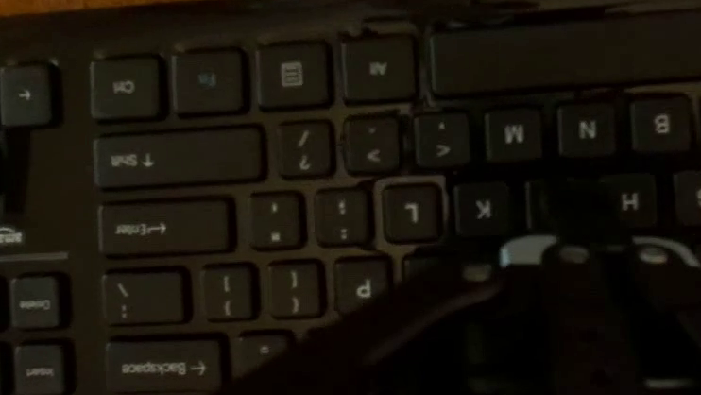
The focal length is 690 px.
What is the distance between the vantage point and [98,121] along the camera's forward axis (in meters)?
0.203

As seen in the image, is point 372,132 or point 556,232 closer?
point 556,232

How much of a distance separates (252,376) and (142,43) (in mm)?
132

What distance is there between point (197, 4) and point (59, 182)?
6.4 cm

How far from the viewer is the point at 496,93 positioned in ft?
0.585

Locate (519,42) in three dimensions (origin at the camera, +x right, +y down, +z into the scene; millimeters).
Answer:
(44, -40, 175)

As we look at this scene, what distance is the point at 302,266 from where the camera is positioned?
7.58 inches

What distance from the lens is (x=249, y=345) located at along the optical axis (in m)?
0.197

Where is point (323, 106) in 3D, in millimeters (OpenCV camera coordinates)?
(-7, -25, 190)

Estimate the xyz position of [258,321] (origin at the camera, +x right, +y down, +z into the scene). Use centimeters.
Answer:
(-2.5, 3.4, 19.9)

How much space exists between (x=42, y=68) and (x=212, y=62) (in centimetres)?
4.9

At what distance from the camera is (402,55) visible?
0.599 feet

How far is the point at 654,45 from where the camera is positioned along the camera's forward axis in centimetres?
16.7

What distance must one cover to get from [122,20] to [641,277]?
0.522 feet

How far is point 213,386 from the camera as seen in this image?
0.656 feet

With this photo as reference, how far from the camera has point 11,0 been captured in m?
0.223

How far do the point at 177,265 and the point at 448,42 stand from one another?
98 millimetres

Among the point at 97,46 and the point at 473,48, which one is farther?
the point at 97,46

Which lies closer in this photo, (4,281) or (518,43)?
(518,43)

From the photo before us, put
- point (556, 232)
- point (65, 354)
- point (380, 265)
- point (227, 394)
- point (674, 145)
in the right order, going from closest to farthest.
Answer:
1. point (227, 394)
2. point (556, 232)
3. point (674, 145)
4. point (380, 265)
5. point (65, 354)

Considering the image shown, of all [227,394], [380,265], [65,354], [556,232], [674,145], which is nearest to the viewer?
[227,394]

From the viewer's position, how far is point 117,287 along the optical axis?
20.4 centimetres

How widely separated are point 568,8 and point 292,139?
0.267 ft
